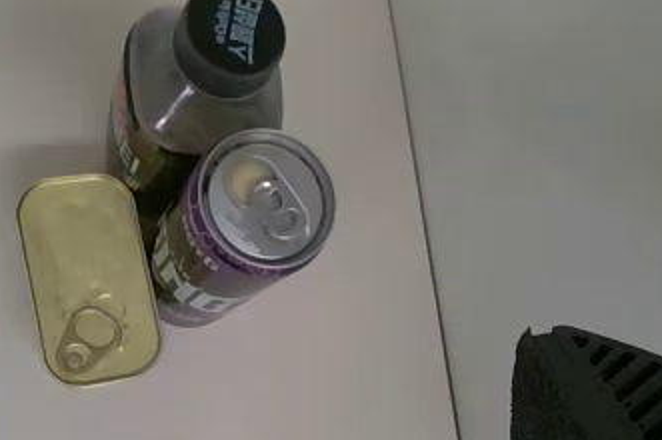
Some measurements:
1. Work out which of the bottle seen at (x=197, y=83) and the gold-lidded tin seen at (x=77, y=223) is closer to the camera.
The bottle
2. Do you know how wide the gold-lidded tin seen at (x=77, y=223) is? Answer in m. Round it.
0.05 metres
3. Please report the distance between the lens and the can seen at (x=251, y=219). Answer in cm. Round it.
29 centimetres
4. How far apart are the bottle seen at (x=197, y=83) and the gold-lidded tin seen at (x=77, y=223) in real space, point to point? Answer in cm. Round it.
11 centimetres
